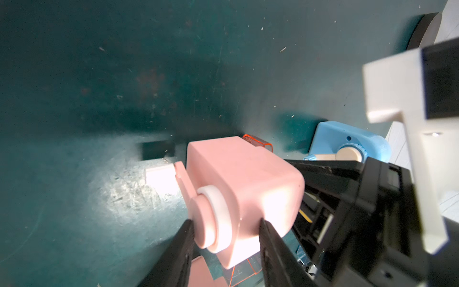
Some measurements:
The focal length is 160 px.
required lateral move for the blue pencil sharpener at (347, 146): right
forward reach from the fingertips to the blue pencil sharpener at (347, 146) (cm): 12
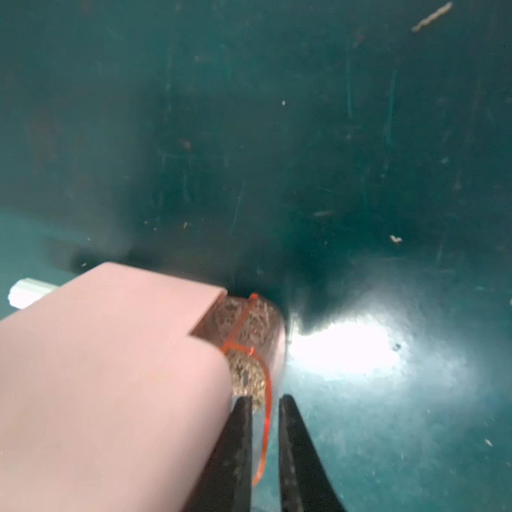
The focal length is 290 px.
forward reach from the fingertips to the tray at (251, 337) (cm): 1
